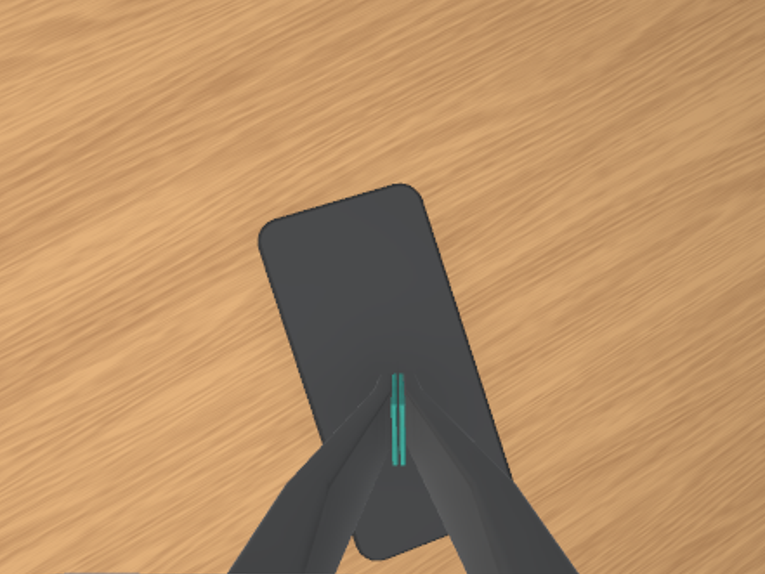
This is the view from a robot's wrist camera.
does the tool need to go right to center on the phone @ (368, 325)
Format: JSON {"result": false}
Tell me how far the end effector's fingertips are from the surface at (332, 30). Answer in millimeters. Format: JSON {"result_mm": 165}
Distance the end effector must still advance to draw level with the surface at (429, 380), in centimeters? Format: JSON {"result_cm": 1.0}
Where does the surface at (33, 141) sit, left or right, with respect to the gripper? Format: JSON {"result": "left"}
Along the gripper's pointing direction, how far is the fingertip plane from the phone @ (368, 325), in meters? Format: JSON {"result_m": 0.012}
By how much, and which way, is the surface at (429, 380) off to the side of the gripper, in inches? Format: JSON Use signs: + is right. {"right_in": 0.5}
